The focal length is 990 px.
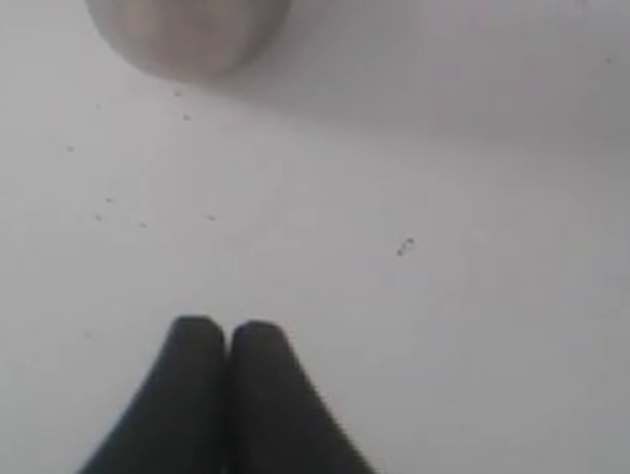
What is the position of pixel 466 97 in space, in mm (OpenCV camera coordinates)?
(55, -51, 362)

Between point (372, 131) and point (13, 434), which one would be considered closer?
point (13, 434)

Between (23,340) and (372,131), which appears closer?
(23,340)

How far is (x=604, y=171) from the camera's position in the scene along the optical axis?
0.354 meters

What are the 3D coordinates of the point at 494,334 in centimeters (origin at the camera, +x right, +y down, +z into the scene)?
(5.8, 3.1, 33.5)

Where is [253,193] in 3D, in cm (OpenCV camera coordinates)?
(-2.1, -1.5, 34.7)

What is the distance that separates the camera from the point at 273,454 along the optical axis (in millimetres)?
92

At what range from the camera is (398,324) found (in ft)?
1.099

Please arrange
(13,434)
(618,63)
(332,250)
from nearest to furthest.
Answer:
(13,434) < (332,250) < (618,63)

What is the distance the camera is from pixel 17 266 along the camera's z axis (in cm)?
33.6

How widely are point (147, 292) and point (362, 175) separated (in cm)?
8.5

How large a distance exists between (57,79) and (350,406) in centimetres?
15.8

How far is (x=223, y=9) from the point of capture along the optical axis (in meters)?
0.303

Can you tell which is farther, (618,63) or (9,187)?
(618,63)

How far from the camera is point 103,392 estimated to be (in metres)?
0.324

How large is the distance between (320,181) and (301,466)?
0.866 feet

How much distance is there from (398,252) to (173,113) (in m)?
0.095

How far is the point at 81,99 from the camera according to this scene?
356mm

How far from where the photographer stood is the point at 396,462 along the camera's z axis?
321 mm

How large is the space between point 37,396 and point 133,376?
32 mm

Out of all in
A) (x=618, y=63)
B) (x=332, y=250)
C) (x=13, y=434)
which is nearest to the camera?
(x=13, y=434)

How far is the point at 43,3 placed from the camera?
14.50 inches

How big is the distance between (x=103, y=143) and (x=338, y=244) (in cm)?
9.2
